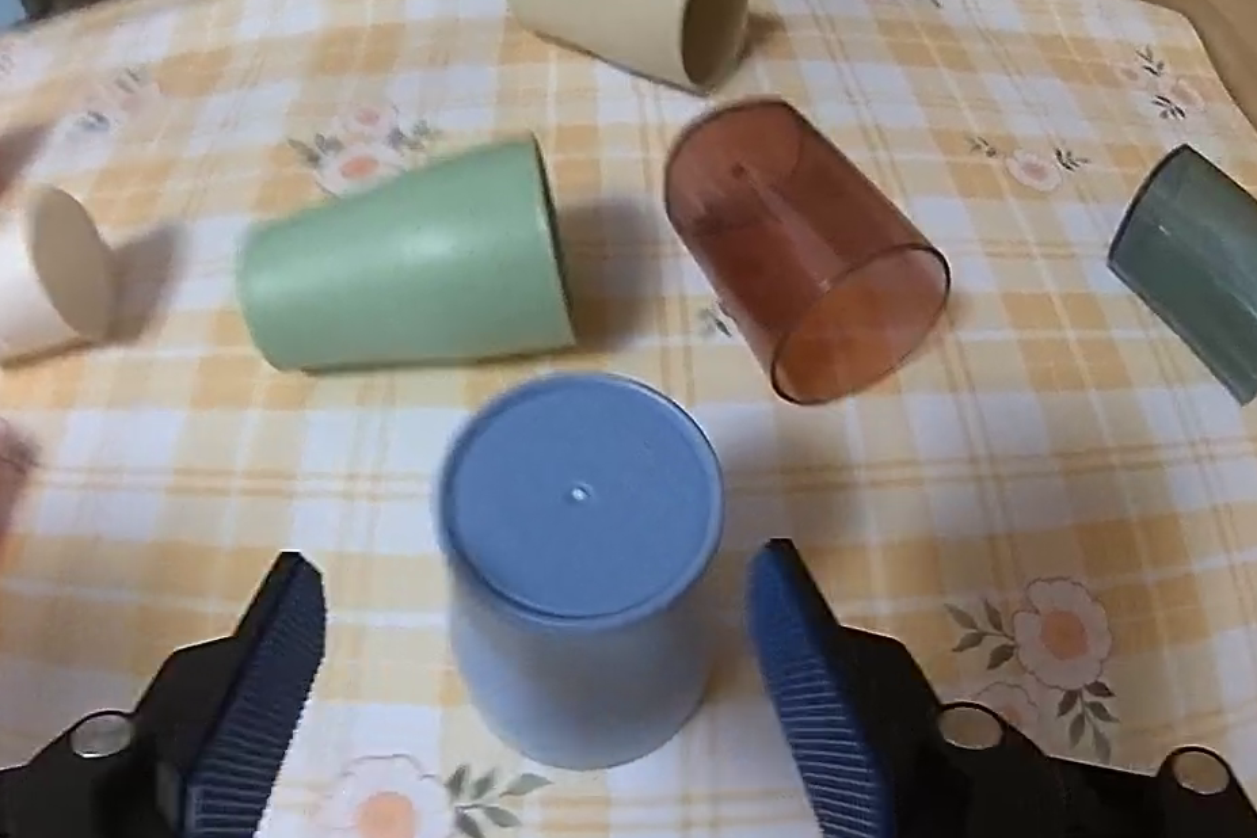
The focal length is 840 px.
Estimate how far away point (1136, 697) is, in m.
0.198
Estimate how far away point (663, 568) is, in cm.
14.0
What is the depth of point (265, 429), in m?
0.286
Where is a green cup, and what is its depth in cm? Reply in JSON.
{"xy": [441, 263], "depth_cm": 25.1}
